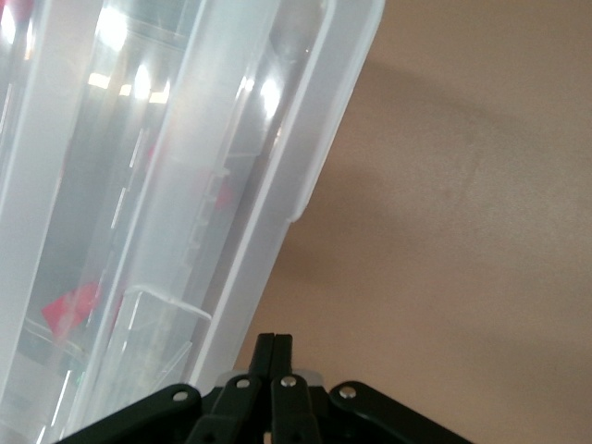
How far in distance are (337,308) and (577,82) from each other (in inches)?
9.84

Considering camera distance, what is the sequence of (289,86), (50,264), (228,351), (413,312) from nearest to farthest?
(289,86) < (228,351) < (50,264) < (413,312)

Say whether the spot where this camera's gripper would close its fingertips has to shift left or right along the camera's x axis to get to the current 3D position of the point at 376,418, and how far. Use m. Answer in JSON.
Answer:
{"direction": "right", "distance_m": 0.032}

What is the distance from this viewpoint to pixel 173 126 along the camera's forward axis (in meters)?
0.140

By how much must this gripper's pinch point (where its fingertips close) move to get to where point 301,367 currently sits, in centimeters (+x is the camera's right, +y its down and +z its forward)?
(1.3, 7.0, 15.7)

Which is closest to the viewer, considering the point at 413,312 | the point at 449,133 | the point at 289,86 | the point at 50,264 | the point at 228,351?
the point at 289,86

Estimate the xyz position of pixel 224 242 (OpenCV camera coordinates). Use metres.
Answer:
(-0.035, 0.009, 0.171)

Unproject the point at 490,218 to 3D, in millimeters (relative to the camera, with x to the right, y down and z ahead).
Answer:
(151, -4, 280)

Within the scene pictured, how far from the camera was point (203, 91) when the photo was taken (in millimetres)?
138

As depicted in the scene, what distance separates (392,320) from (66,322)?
238 mm

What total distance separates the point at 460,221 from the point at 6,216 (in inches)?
11.53

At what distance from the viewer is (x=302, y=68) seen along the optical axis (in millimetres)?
134

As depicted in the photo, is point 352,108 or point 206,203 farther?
point 352,108

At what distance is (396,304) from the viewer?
30.1 cm

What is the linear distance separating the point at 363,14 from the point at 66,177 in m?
0.169

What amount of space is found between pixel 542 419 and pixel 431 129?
0.254 meters

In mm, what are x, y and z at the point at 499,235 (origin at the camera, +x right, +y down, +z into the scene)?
(158, 9, 281)

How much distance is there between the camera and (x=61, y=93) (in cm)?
16.6

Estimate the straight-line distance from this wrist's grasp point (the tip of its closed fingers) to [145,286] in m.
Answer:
0.067

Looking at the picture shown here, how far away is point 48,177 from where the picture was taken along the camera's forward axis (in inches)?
6.95

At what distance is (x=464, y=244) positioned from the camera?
286 millimetres

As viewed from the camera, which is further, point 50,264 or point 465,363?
point 465,363

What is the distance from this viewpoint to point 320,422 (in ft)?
0.354

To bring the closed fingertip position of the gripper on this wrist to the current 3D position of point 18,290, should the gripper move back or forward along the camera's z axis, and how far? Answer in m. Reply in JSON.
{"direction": "forward", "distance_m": 0.023}

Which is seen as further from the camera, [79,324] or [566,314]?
[566,314]

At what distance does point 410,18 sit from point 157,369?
0.294 metres

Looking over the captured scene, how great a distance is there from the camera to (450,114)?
275 mm
